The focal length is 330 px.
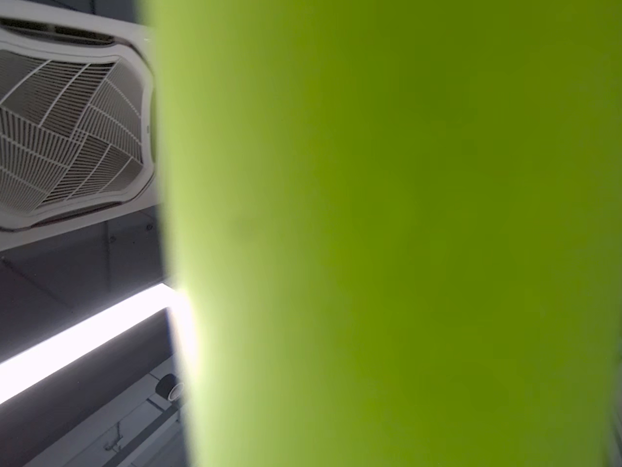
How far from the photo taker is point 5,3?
1466 mm

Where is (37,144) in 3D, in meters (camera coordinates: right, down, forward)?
(-1.133, -0.352, 1.711)

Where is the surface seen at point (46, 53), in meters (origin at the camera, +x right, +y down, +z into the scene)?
(-1.037, -0.681, 1.618)

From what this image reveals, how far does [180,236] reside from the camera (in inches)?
2.16

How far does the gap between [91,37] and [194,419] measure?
2101 mm

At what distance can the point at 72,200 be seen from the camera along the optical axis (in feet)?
6.448

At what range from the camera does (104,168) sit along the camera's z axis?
203.6 cm

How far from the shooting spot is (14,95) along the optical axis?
5.166ft

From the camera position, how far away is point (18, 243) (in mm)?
1850

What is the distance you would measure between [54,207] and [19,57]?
2.089 ft

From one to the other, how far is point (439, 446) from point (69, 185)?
2.209 meters

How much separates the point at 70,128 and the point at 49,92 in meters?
0.163

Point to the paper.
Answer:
(405, 231)

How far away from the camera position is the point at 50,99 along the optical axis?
1.682m

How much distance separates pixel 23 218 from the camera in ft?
5.946
